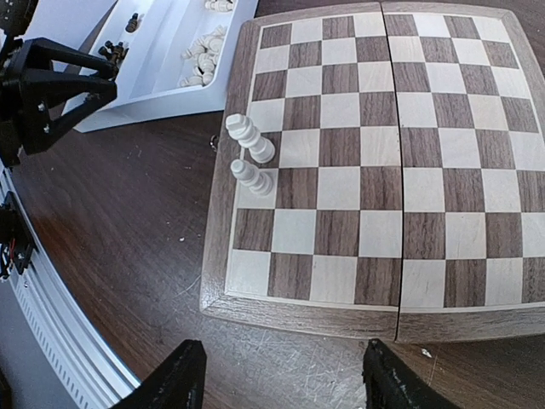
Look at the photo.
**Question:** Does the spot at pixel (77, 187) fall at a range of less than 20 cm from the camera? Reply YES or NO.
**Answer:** NO

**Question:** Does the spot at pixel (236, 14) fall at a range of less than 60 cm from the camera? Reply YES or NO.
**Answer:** YES

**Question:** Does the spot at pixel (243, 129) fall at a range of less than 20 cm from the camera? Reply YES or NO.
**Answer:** YES

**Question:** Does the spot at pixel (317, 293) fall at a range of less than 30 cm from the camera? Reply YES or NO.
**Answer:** YES

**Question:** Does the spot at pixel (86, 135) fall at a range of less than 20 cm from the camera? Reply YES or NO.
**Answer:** NO

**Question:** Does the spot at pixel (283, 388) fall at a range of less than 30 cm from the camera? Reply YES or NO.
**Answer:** YES

